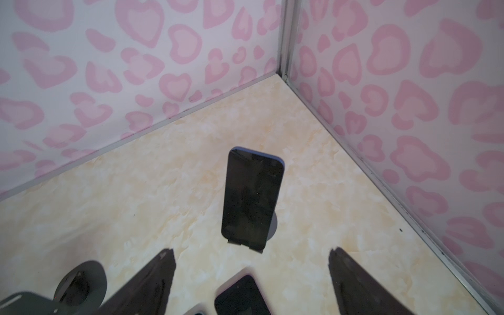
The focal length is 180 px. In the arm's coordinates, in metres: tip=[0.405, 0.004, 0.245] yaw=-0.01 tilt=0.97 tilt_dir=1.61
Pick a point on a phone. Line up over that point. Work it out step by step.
Phone: pixel (254, 175)
Going straight down, the gripper lands at: (259, 260)
Offset right in the image ≈ 0.001 m
Offset up in the image ≈ 0.087 m
Image right, in the arm's axes = (cos(yaw), sin(yaw)) = (cos(-0.01), sin(-0.01)) = (1.000, -0.010)
Image up, in the arm's axes = (-sin(yaw), cos(yaw)) = (0.010, 1.000)
Move = offset right × image right + offset up × image up = 0.001 × (1.000, -0.010) + 0.087 × (0.010, 1.000) = (0.002, 0.087) m
Target = tip + move = (0.405, 0.004) + (0.002, 0.087) = (0.407, 0.091) m
Distance to move = √(0.002² + 0.087²) = 0.087 m
Already lined up (within 0.02 m)? 0.087 ≥ 0.02, so no
